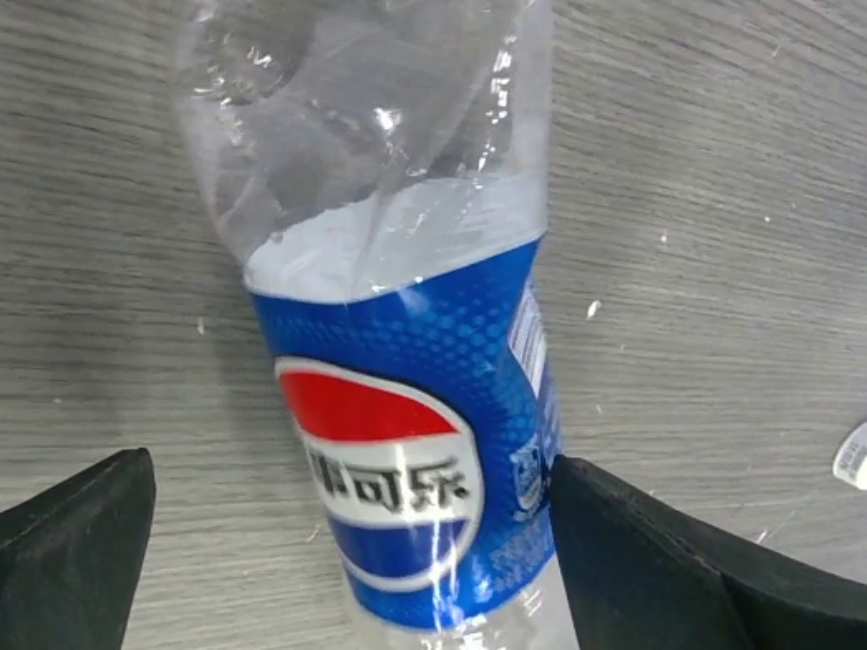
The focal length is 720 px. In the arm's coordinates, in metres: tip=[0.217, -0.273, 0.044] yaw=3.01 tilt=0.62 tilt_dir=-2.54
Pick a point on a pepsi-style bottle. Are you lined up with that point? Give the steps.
Pepsi-style bottle: pixel (402, 435)
Spot straight below the gripper: (344, 474)
Gap right in the image ≈ 0.001 m
Gap up in the image ≈ 0.020 m
Image right, in the arm's axes = (cos(yaw), sin(yaw)) = (cos(3.01), sin(3.01)) = (-0.991, 0.131)
Image up, in the arm's axes = (-sin(yaw), cos(yaw)) = (-0.131, -0.991)
Move = gap right × image right + gap up × image up = 0.001 × (-0.991, 0.131) + 0.020 × (-0.131, -0.991) = (-0.004, -0.020) m
Target = tip + move = (0.217, -0.273) + (-0.004, -0.020) = (0.213, -0.293) m
Length of the move = √((-0.004)² + (-0.020)²) = 0.02040 m
Lined up (within 0.02 m)? 0.02040 ≥ 0.02, so no
